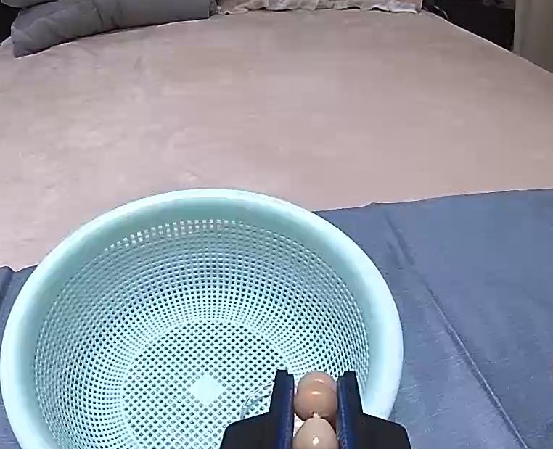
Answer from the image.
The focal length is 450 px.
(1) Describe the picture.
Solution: A pale green plastic basket sits on a blue cloth on a beige bed, with a black gripper and brown round objects at the bottom edge.
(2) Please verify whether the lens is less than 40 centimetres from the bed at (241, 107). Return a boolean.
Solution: false
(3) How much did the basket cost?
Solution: Can't tell from the photo
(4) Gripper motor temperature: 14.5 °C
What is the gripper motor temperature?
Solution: The gripper motor temperature is 14.5 °C.
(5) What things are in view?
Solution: Basket, brown round objects, gripper, blue cloth, bed, grey pillow
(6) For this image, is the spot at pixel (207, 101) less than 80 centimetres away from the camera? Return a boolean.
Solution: true
